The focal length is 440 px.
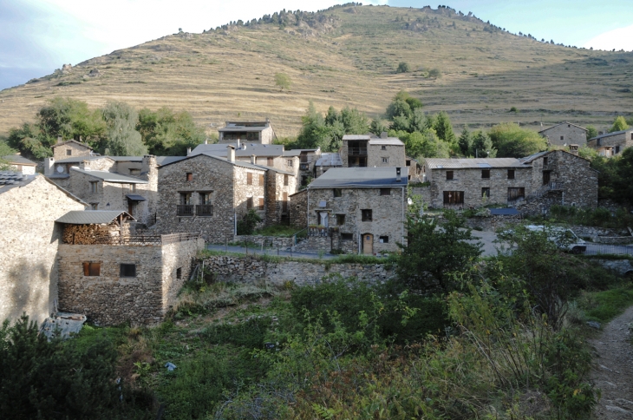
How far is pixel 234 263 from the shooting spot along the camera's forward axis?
25.3 metres

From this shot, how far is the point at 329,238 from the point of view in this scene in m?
29.5

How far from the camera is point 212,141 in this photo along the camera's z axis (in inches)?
2598

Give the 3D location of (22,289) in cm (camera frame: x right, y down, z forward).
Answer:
(-1305, 352, 1947)

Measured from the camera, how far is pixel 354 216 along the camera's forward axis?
98.3 feet

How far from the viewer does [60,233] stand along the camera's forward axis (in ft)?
71.5

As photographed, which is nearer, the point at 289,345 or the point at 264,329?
the point at 289,345

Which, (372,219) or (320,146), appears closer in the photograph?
(372,219)

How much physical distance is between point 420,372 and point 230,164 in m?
25.8

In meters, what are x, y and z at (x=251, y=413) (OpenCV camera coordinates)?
(-1.49, 4.64, 10.02)

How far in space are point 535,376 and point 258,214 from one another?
28.4 meters

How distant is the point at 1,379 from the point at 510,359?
13792mm

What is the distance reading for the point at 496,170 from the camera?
40.2 m

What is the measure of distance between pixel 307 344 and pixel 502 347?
7178 mm

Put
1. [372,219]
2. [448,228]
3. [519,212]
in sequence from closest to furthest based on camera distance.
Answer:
[448,228]
[372,219]
[519,212]

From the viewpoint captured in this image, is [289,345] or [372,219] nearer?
[289,345]

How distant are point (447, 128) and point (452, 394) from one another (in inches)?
2343

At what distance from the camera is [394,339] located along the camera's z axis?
14695 mm

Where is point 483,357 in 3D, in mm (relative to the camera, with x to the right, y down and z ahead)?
(3012, 2652, 7922)

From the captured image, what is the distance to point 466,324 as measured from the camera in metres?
8.58

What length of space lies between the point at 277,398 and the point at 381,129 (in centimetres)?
5709

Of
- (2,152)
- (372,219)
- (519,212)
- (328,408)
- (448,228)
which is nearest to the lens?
(328,408)

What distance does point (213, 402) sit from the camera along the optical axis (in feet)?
45.9
